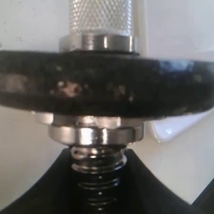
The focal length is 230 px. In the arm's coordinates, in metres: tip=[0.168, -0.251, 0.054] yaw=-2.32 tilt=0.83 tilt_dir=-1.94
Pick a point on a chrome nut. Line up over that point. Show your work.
Chrome nut: at (95, 134)
Going straight down, the gripper lands at: (57, 152)
Error right in the picture ≈ -0.032 m, after correcting for the viewing angle (in raw pixels, the point is right of the landing spot)
Error up in the picture ≈ 0.026 m
Picture right, in the arm's axes = (cos(yaw), sin(yaw)) = (cos(-2.32), sin(-2.32)) = (-0.681, -0.732)
Picture up, in the arm's axes = (-sin(yaw), cos(yaw)) = (0.732, -0.681)
Move = error right × picture right + error up × picture up = -0.032 × (-0.681, -0.732) + 0.026 × (0.732, -0.681) = (0.041, 0.006) m
Target = tip + move = (0.168, -0.251) + (0.041, 0.006) = (0.209, -0.245) m
Length of the move = √(0.041² + 0.006²) = 0.041 m
Lined up before moving (within 0.02 m)? 0.041 ≥ 0.02, so no
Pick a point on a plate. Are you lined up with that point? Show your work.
Plate: at (95, 87)
Going straight down, the gripper lands at: (57, 152)
Error right in the picture ≈ -0.046 m, after correcting for the viewing angle (in raw pixels, the point is right of the landing spot)
Error up in the picture ≈ 0.041 m
Picture right, in the arm's axes = (cos(yaw), sin(yaw)) = (cos(-2.32), sin(-2.32)) = (-0.681, -0.732)
Picture up, in the arm's axes = (-sin(yaw), cos(yaw)) = (0.732, -0.681)
Move = error right × picture right + error up × picture up = -0.046 × (-0.681, -0.732) + 0.041 × (0.732, -0.681) = (0.061, 0.006) m
Target = tip + move = (0.168, -0.251) + (0.061, 0.006) = (0.229, -0.245) m
Length of the move = √(0.061² + 0.006²) = 0.061 m
Lined up (within 0.02 m)? 0.061 ≥ 0.02, so no
